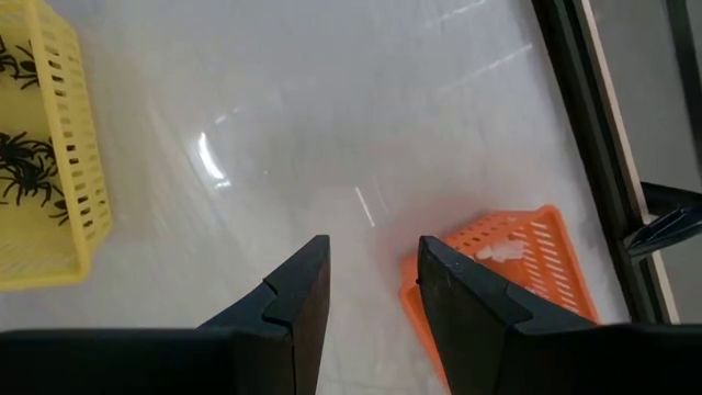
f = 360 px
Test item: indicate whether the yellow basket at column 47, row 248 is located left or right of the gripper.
left
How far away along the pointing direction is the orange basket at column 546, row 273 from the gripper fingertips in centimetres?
12.7 centimeters
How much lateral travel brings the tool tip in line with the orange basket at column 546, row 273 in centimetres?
right by 13.4 centimeters
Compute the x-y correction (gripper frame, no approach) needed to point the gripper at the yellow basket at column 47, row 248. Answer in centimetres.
left by 19.4 centimeters and down by 5.0 centimeters
